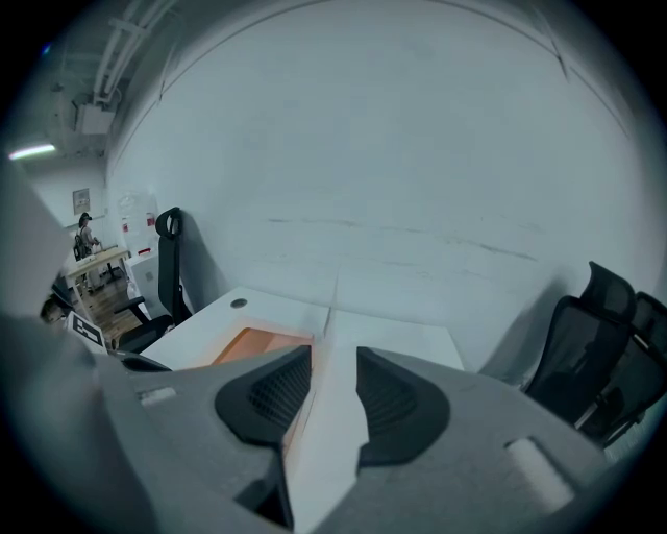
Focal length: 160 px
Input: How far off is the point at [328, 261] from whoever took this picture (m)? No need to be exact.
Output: 0.53
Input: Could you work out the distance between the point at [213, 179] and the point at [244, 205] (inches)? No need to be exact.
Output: 9
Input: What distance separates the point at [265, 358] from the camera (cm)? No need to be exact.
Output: 8
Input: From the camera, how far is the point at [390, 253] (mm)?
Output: 473
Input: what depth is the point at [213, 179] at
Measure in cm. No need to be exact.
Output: 55
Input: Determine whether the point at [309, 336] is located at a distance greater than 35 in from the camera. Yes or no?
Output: no
